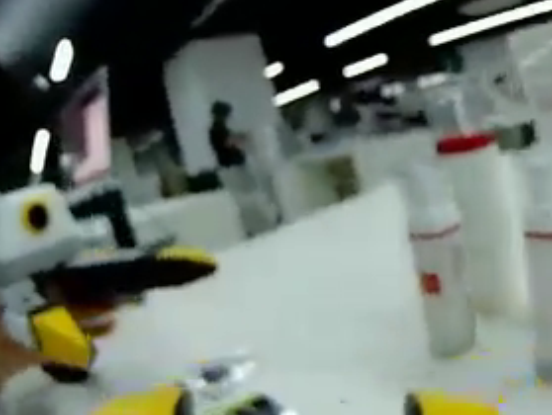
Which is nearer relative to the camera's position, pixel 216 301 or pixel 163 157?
pixel 216 301

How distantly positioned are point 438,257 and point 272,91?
16.401 feet

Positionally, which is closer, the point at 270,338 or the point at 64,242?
the point at 64,242

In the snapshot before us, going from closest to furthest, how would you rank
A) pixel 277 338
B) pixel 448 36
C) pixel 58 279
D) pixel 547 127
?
1. pixel 547 127
2. pixel 58 279
3. pixel 277 338
4. pixel 448 36

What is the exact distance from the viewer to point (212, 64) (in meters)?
4.759

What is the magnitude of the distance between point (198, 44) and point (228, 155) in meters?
1.401

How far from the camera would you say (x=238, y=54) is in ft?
15.951

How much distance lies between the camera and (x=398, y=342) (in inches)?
10.73

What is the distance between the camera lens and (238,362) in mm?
314

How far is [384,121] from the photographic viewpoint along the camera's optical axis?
500.9 cm

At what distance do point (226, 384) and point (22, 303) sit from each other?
156 mm

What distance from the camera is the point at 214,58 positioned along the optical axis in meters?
4.769

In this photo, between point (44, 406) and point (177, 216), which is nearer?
point (44, 406)

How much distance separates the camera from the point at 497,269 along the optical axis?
10.04 inches

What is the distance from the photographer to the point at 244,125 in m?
4.838

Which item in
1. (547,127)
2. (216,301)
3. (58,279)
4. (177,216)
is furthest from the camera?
(177,216)

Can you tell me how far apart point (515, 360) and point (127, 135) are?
5.325 meters

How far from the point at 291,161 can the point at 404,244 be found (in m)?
3.458

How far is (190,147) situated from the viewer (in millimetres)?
4980

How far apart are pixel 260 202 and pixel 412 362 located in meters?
3.839

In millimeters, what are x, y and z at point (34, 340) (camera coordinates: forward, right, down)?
(210, -144, 78)

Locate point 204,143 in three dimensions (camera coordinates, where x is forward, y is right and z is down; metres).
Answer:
(4.854, -0.838, -0.753)

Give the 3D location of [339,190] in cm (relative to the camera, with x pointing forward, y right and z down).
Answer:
(365.5, 55.2, -14.8)
